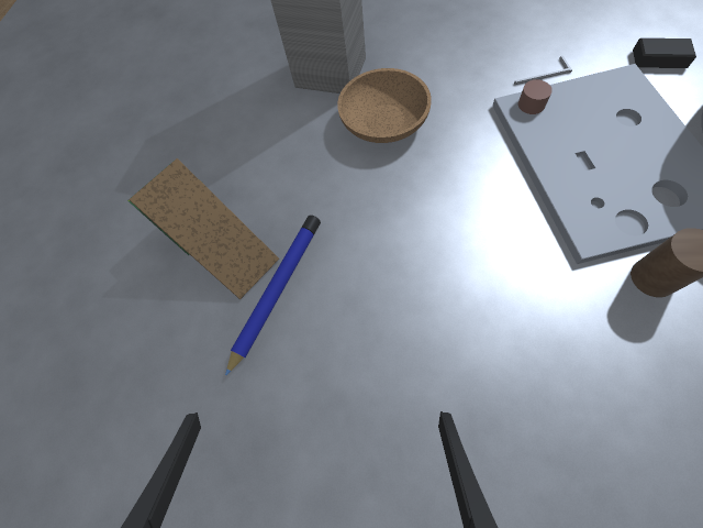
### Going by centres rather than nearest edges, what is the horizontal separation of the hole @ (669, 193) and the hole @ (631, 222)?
0.04 metres.

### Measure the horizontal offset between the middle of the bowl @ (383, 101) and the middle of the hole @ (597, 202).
0.20 metres.

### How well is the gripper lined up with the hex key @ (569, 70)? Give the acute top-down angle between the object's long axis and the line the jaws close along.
11 degrees.

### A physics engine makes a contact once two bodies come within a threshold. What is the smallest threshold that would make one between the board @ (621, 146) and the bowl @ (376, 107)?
0.06 metres.

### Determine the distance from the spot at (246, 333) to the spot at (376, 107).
0.25 metres.

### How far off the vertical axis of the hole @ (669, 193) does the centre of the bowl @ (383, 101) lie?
0.24 metres.

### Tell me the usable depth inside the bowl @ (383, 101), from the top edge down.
0.02 metres.

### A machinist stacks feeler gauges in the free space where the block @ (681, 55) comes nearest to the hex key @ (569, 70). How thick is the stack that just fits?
0.06 metres.

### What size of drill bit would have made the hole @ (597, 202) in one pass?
0.01 metres.

